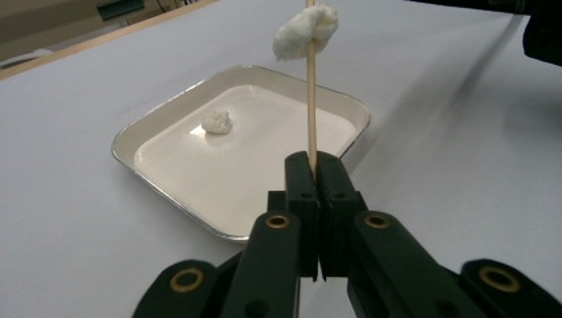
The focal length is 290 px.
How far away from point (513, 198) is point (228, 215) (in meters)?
0.175

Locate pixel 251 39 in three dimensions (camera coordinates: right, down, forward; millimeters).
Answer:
(-39, -156, 372)

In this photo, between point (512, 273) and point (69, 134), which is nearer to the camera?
point (512, 273)

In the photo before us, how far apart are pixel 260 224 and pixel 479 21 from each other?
0.446 m

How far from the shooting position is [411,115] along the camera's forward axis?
24.0cm

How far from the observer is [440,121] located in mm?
232

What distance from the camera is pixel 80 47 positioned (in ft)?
1.388

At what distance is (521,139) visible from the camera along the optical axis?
0.212m

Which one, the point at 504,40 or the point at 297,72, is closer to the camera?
the point at 297,72

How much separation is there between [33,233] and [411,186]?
9.38 inches

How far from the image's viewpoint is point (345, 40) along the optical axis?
0.355m

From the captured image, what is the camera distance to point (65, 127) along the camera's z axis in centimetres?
25.2

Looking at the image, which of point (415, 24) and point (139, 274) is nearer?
point (139, 274)

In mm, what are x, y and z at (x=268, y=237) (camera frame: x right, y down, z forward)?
(-3, 17, 64)

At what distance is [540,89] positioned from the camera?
256mm

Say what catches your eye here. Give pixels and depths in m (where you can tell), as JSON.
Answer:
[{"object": "shallow white tray", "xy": [165, 113], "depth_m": 0.236}, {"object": "thin wooden skewer", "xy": [312, 105]}]

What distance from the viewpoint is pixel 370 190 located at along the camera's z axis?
0.186 metres

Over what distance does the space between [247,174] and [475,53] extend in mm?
289
